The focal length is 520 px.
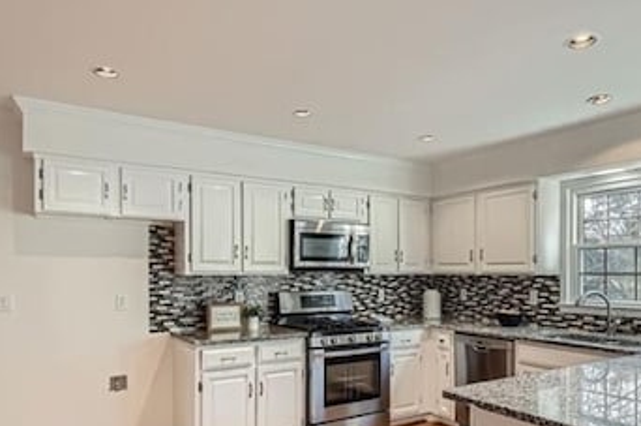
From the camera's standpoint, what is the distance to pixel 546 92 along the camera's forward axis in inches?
123

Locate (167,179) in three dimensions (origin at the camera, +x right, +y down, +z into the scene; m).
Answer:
(-1.08, -0.22, 3.88)

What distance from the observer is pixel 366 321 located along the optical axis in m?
4.48

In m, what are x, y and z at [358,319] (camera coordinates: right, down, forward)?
(0.36, 0.97, 4.60)

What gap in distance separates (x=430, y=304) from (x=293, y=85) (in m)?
2.86

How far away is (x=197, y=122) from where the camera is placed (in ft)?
12.7

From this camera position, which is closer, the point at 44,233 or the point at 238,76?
the point at 238,76

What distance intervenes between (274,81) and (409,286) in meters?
2.95

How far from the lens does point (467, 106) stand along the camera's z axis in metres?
3.40

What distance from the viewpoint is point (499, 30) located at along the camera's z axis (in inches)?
93.3

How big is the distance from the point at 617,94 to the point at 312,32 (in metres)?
1.93

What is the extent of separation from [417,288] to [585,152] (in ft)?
7.20

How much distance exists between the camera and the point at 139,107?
11.7 feet

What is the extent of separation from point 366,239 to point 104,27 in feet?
9.40

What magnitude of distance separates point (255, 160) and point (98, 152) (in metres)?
1.15

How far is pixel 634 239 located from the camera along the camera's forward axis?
12.6ft

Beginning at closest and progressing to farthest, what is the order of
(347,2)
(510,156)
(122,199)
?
(347,2) → (122,199) → (510,156)

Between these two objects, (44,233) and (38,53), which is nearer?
(38,53)

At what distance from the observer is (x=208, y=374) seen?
11.7 ft

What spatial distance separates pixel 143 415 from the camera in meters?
3.86

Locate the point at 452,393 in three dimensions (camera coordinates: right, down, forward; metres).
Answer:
(0.51, 0.69, 1.91)

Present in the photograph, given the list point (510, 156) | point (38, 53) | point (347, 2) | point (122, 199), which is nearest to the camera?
point (347, 2)

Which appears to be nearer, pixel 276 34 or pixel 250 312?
pixel 276 34
